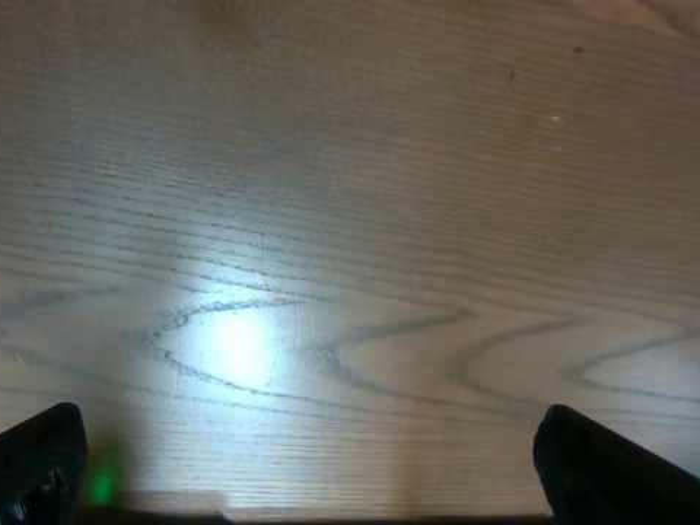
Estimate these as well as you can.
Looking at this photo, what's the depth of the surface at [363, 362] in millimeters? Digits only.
319

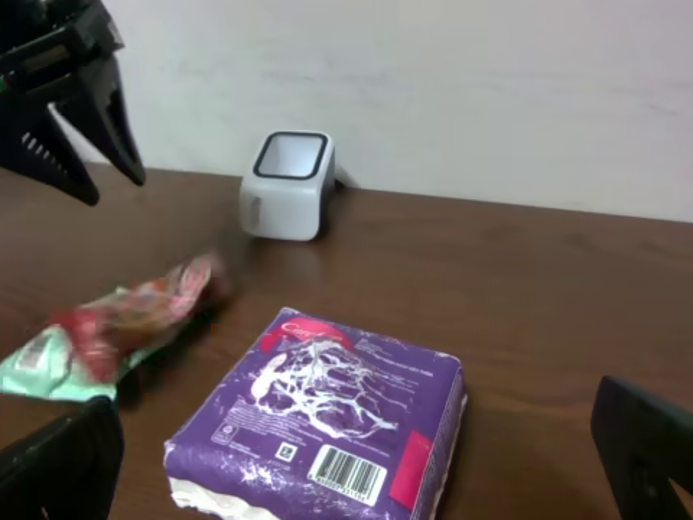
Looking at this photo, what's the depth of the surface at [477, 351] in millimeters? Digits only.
352

